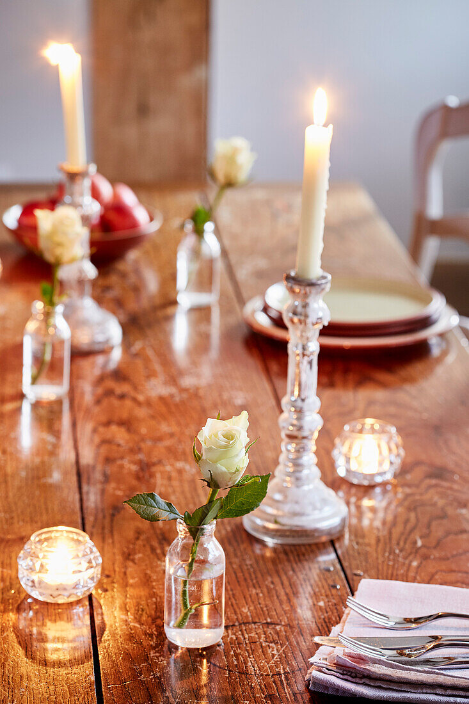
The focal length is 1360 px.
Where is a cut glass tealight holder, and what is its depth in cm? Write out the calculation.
Location: (59, 564)
Edges: (18, 569), (102, 560)
Span in the image = sqrt((102 - 18)^2 + (569 - 560)^2) = 84 px
Real span: about 7.4 cm
Distance from the camera = focal length * real span / span in the image = 1360 * 7.4 / 84 = 119.8 cm
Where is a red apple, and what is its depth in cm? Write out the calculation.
Location: (123, 217)
Edges: (100, 219), (148, 214)
Span in the image = sqrt((148 - 100)^2 + (219 - 214)^2) = 48 px
Real span: about 6.9 cm
Distance from the camera = focal length * real span / span in the image = 1360 * 6.9 / 48 = 195.5 cm
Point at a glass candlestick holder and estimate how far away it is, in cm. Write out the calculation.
Location: (300, 431)
Edges: (294, 543), (306, 280)
Span in the image = sqrt((306 - 294)^2 + (543 - 280)^2) = 263 px
Real span: about 24.9 cm
Distance from the camera = focal length * real span / span in the image = 1360 * 24.9 / 263 = 128.8 cm
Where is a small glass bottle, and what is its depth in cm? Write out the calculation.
Location: (194, 589)
Edges: (193, 647), (201, 526)
Span in the image = sqrt((201 - 193)^2 + (647 - 526)^2) = 121 px
Real span: about 10.1 cm
Distance from the camera = focal length * real span / span in the image = 1360 * 10.1 / 121 = 113.5 cm
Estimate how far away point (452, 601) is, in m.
1.187
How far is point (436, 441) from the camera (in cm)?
146.9
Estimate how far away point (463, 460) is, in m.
1.428
